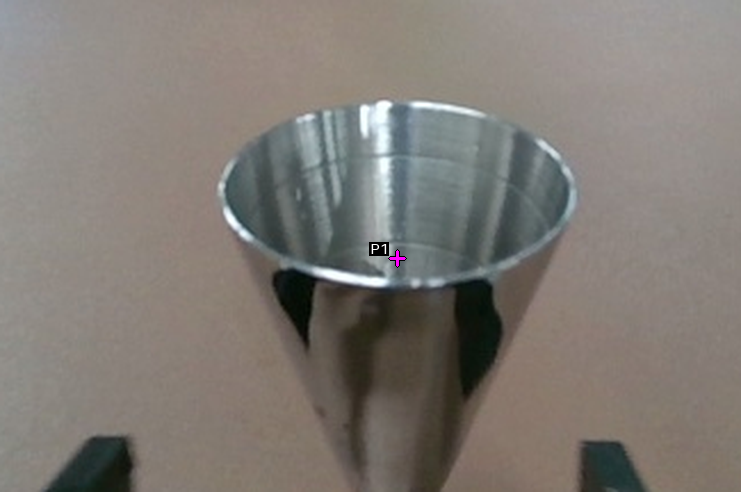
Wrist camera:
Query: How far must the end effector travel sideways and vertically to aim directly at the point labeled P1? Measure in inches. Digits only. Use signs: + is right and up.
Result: (+0.3, +1.4)
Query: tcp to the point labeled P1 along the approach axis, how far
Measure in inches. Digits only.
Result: 0.5
